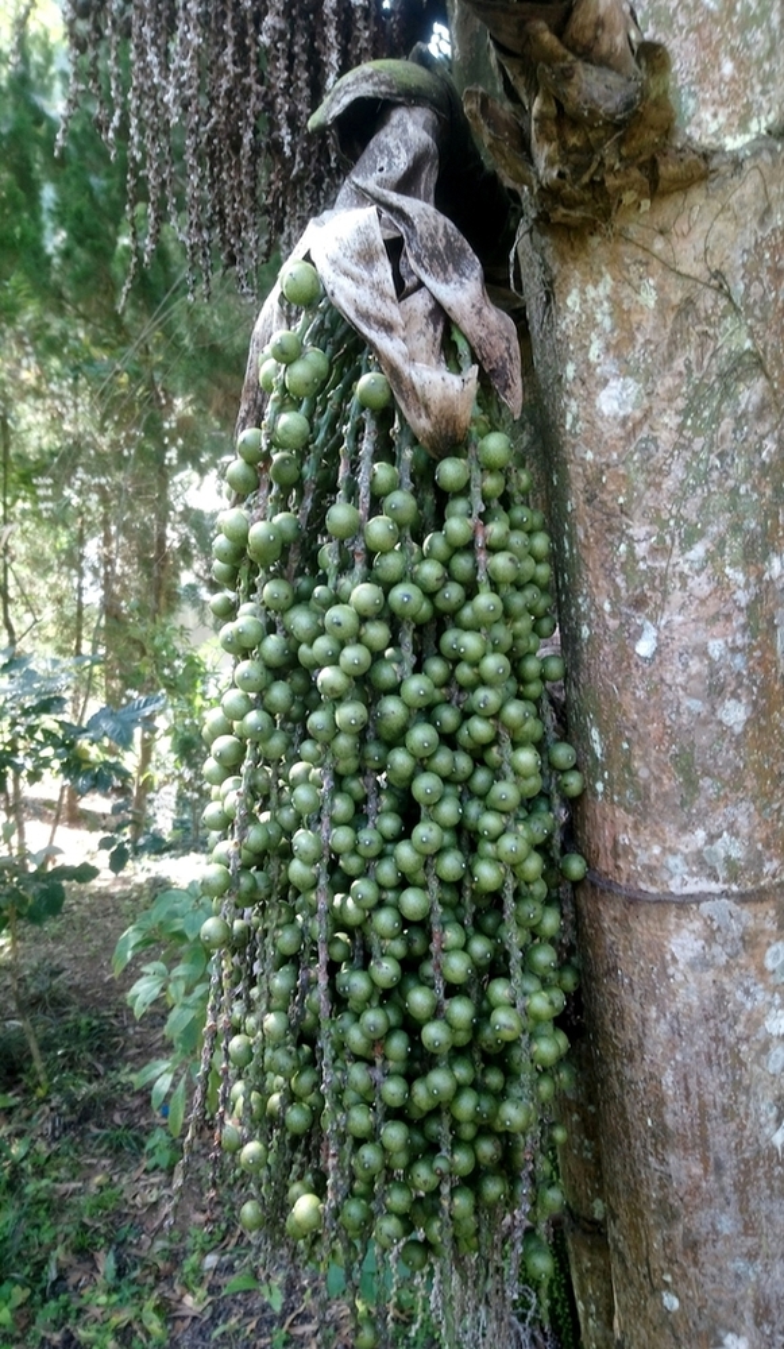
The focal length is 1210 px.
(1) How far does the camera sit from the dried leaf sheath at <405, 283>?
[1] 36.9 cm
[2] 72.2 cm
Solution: [2] 72.2 cm
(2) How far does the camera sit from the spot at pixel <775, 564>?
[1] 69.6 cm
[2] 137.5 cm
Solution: [1] 69.6 cm
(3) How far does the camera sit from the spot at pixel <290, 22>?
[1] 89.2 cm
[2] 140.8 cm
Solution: [1] 89.2 cm
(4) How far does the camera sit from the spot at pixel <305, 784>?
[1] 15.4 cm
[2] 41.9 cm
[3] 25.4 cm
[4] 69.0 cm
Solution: [4] 69.0 cm
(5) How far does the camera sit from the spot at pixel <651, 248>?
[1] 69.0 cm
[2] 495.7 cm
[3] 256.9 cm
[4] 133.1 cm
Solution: [1] 69.0 cm
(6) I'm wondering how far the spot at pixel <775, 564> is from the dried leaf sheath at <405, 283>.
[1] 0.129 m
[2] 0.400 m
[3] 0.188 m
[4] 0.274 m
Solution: [4] 0.274 m
